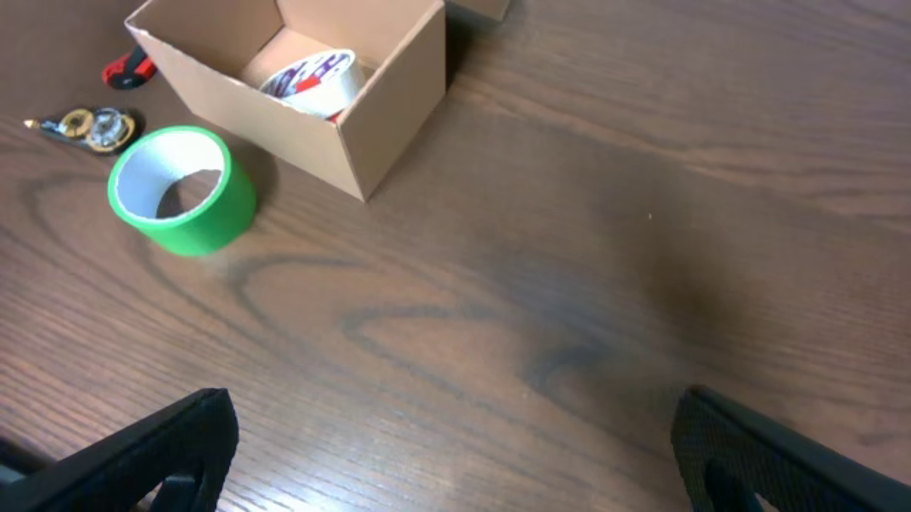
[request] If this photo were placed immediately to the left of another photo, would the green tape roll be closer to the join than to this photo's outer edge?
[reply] no
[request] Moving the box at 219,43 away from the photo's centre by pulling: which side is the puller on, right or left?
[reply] left
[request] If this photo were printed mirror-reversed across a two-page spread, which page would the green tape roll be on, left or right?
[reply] right
